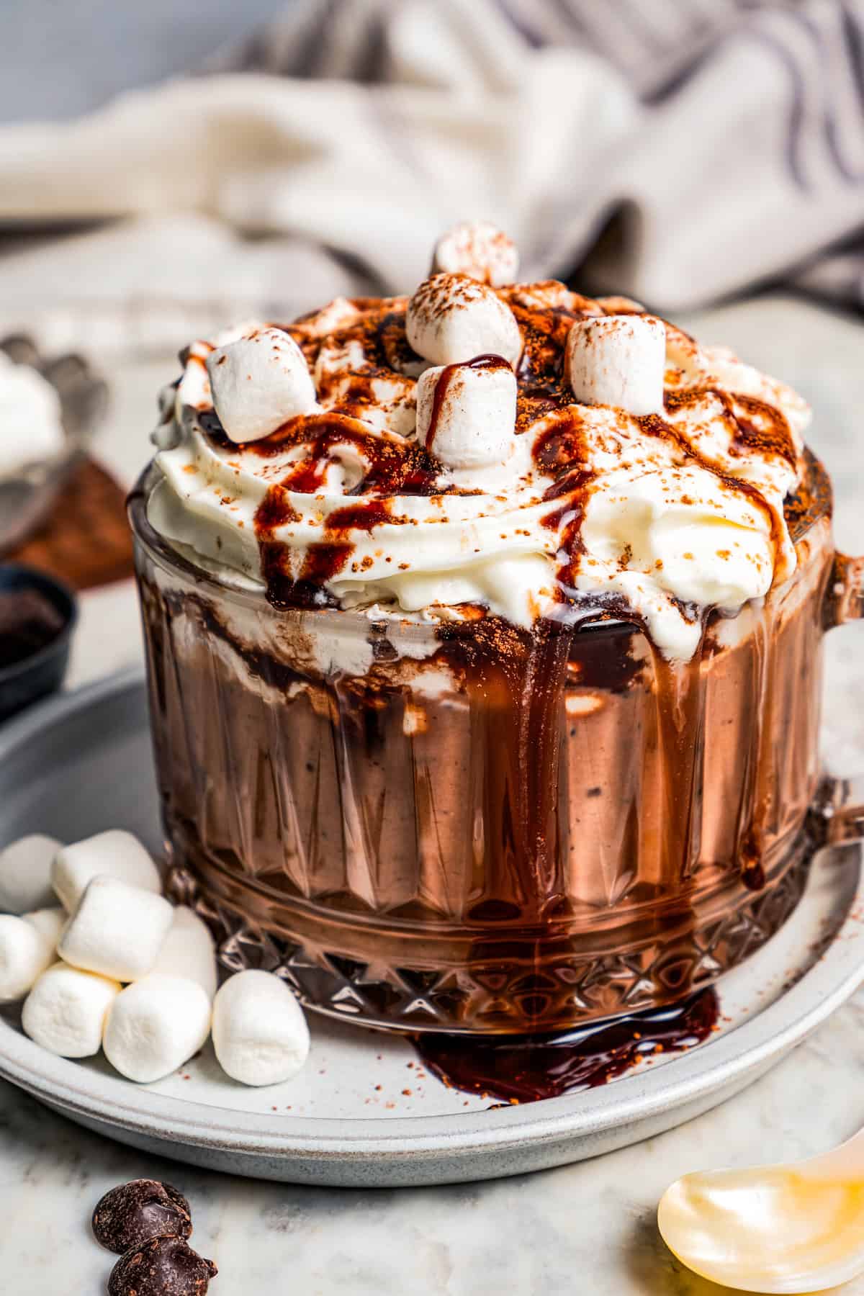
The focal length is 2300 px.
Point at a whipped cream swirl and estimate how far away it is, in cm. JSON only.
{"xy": [512, 508], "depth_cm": 28.4}
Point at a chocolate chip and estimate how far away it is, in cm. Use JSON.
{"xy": [140, 1215], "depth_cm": 28.6}
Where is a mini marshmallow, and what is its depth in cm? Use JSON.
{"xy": [259, 1029], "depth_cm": 30.0}
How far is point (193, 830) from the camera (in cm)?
32.6
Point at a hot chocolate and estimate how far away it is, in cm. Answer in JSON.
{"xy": [481, 654], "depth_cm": 28.2}
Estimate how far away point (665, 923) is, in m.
0.31
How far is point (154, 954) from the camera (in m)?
0.31
